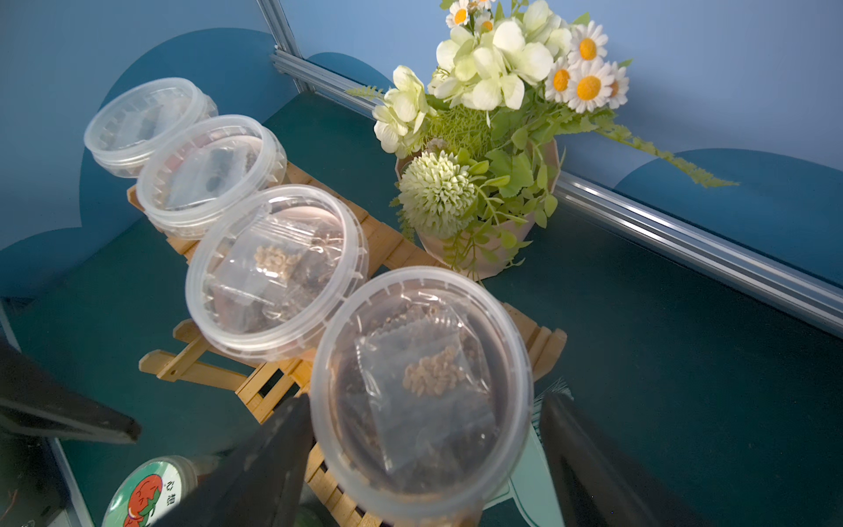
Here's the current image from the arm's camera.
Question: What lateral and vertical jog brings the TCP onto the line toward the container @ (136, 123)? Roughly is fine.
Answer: 176 millimetres left, 71 millimetres up

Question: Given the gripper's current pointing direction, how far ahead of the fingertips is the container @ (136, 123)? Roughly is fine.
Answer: 128 millimetres

